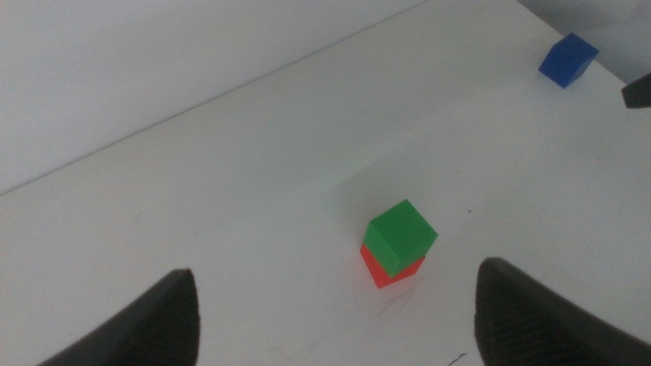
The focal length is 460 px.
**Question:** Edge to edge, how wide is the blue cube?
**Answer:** 60 mm.

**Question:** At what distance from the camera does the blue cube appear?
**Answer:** 700 mm.

